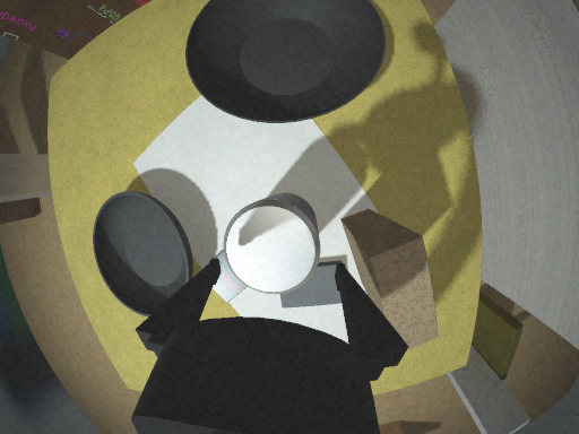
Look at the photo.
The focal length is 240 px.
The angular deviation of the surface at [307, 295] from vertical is 90 deg.
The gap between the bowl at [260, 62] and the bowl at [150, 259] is 12.6 cm.
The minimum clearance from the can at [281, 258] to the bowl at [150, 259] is 7.3 cm.
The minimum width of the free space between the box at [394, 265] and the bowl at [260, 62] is 10.5 cm.
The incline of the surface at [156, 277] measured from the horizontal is 0 deg.
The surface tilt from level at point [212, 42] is 48 deg.
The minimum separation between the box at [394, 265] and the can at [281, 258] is 2.8 cm.
